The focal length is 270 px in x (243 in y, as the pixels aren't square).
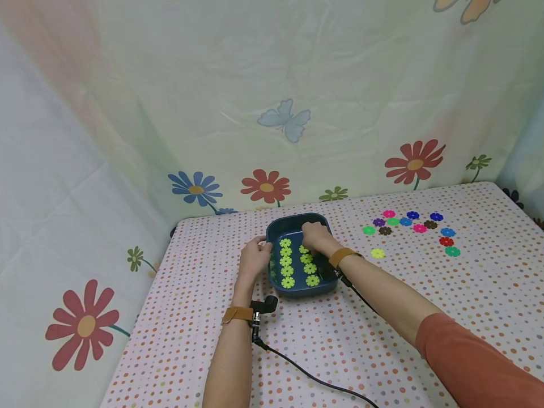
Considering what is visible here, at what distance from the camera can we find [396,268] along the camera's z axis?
61.8cm

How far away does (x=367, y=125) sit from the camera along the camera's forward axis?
644 millimetres

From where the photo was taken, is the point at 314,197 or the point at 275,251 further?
the point at 314,197

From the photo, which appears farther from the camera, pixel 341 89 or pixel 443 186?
pixel 443 186

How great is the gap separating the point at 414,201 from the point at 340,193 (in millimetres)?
220

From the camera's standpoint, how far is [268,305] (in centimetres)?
54.8

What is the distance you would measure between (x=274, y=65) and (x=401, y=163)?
0.437 metres

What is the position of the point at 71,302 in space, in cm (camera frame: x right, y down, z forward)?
(-37.7, 20.6, 53.8)

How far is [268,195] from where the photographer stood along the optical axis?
2.799ft

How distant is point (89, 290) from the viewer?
580 millimetres

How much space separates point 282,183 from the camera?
0.806 meters

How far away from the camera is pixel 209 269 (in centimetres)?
75.8

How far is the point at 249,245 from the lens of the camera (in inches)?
25.02

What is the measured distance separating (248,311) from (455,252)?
50.4 centimetres

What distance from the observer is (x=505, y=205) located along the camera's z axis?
27.04 inches

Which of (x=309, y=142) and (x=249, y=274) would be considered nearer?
(x=249, y=274)

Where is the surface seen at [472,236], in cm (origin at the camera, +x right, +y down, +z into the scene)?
(50.3, 9.1, 63.9)

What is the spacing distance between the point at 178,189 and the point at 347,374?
68.1 cm

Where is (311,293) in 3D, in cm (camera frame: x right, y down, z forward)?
(9.3, 23.1, 62.3)

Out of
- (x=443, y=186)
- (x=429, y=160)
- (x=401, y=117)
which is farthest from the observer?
(x=443, y=186)

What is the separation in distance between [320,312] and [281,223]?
28.1 cm

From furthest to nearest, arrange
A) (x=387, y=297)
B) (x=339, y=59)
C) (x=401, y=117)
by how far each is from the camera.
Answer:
(x=401, y=117) → (x=339, y=59) → (x=387, y=297)

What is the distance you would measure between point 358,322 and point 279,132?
1.668ft
